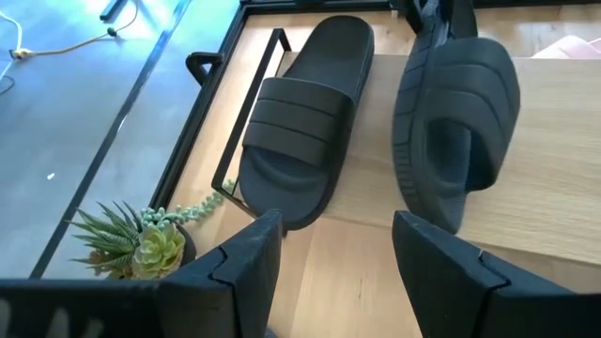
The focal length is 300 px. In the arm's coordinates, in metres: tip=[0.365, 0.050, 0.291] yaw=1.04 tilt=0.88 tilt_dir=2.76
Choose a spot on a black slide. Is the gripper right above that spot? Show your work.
Black slide: at (297, 135)
Where the gripper would land: (356, 307)
Gap right in the image ≈ -0.032 m
Gap up in the image ≈ 0.110 m
Image right, in the arm's axes = (cos(yaw), sin(yaw)) = (cos(1.04), sin(1.04)) = (0.506, 0.862)
Image up, in the arm's axes = (-sin(yaw), cos(yaw)) = (-0.862, 0.506)
Move = gap right × image right + gap up × image up = -0.032 × (0.506, 0.862) + 0.110 × (-0.862, 0.506) = (-0.111, 0.028) m
Goal = tip + move = (0.365, 0.050) + (-0.111, 0.028) = (0.254, 0.078) m
Length of the move = √((-0.111)² + 0.028²) = 0.114 m
Lined up (within 0.02 m)? 0.114 ≥ 0.02, so no
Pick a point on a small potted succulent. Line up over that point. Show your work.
Small potted succulent: at (141, 243)
Where the gripper would land: (356, 307)
Gap right in the image ≈ -0.251 m
Gap up in the image ≈ 0.068 m
Image right, in the arm's axes = (cos(yaw), sin(yaw)) = (cos(1.04), sin(1.04)) = (0.506, 0.862)
Image up, in the arm's axes = (-sin(yaw), cos(yaw)) = (-0.862, 0.506)
Move = gap right × image right + gap up × image up = -0.251 × (0.506, 0.862) + 0.068 × (-0.862, 0.506) = (-0.186, -0.182) m
Goal = tip + move = (0.365, 0.050) + (-0.186, -0.182) = (0.179, -0.132) m
Length of the move = √((-0.186)² + (-0.182)²) = 0.260 m
Already lined up (within 0.02 m)? 0.260 ≥ 0.02, so no
